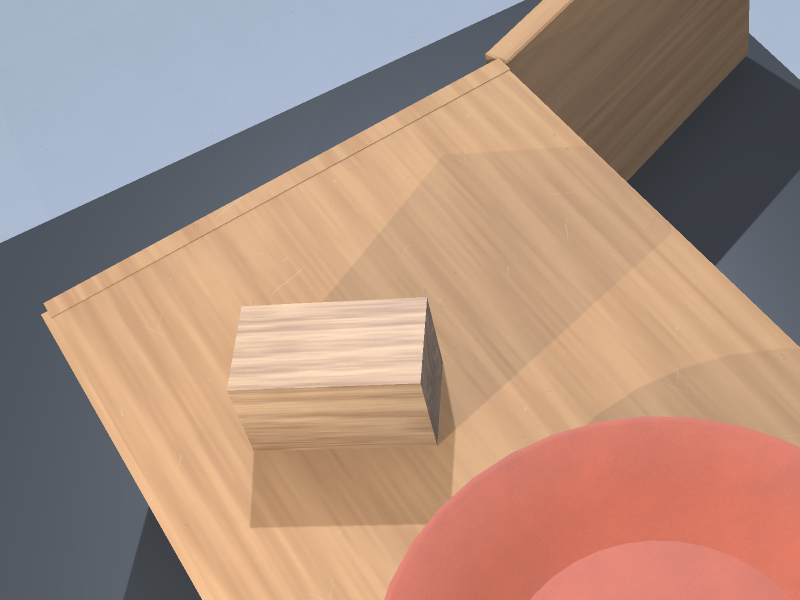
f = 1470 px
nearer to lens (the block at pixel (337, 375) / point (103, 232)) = the block at pixel (337, 375)
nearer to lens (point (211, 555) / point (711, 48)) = point (211, 555)
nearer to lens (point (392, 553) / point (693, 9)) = point (392, 553)
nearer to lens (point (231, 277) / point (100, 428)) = point (231, 277)
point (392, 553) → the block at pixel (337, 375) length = 72 millimetres
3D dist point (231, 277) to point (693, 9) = 350 millimetres
